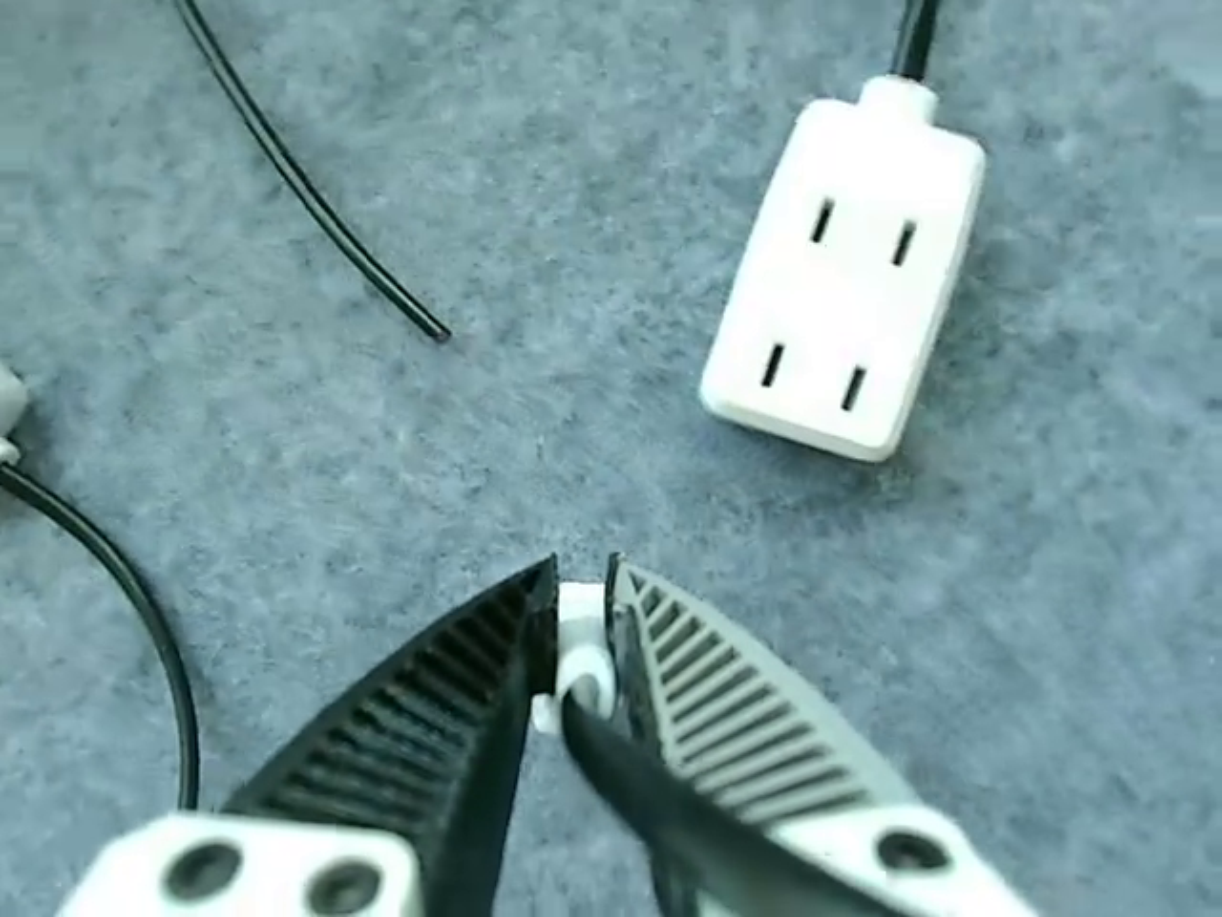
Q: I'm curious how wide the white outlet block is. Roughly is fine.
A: 1 in
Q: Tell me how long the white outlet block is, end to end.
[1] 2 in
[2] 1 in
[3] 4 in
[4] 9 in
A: [1] 2 in
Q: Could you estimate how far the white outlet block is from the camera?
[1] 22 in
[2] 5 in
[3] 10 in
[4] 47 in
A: [2] 5 in
